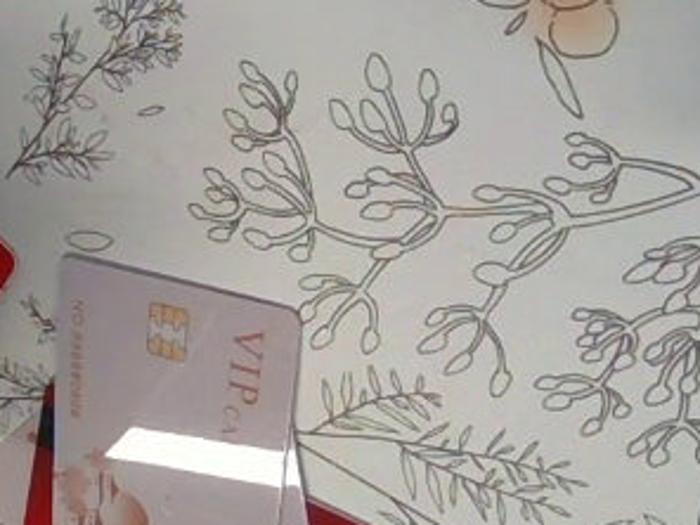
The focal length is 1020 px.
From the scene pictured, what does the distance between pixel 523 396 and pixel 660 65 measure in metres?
0.058

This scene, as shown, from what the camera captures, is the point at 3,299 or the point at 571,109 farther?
the point at 3,299

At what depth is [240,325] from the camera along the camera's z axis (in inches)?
7.64

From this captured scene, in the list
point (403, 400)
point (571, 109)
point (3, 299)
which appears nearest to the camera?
point (571, 109)

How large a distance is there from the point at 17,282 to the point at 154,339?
36 millimetres

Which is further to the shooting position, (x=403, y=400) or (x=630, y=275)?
(x=403, y=400)

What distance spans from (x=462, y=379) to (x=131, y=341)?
67mm

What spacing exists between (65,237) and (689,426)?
120mm

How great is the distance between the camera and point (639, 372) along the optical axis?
17.2cm

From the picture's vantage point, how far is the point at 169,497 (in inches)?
8.30

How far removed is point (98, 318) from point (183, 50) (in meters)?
0.058

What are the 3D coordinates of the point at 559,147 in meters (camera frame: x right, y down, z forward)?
(0.031, -0.017, 0.165)

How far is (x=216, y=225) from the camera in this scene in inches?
7.50

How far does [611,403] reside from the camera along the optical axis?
174 millimetres

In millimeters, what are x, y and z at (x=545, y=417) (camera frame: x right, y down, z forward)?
(32, 26, 179)

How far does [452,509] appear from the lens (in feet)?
0.625

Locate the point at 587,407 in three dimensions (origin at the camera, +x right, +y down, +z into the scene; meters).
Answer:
(0.038, 0.024, 0.176)

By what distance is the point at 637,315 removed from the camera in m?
0.169

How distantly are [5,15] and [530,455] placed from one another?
12.8 centimetres

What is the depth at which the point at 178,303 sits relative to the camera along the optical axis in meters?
0.197

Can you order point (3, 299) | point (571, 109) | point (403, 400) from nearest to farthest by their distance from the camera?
1. point (571, 109)
2. point (403, 400)
3. point (3, 299)

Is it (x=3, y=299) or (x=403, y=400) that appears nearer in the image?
(x=403, y=400)

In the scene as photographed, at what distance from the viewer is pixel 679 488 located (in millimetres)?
175
